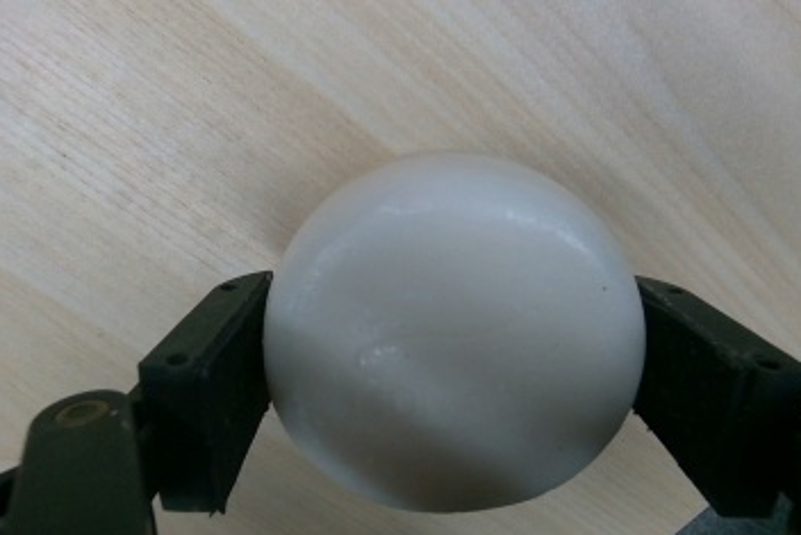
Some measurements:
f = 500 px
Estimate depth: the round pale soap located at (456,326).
~0.075m

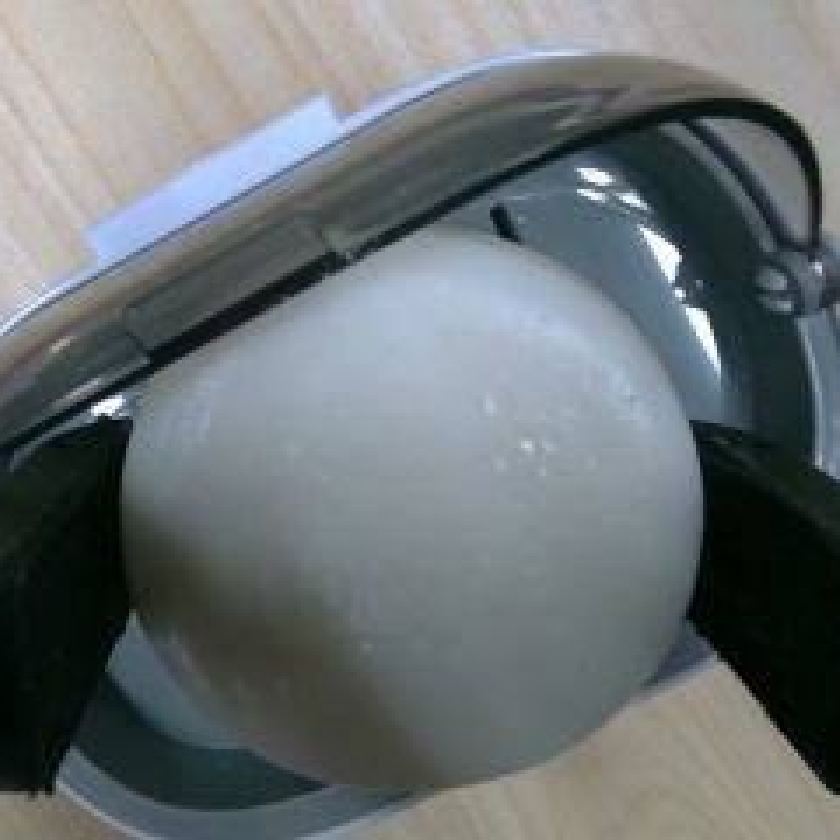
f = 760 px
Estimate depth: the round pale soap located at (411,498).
~0.075m

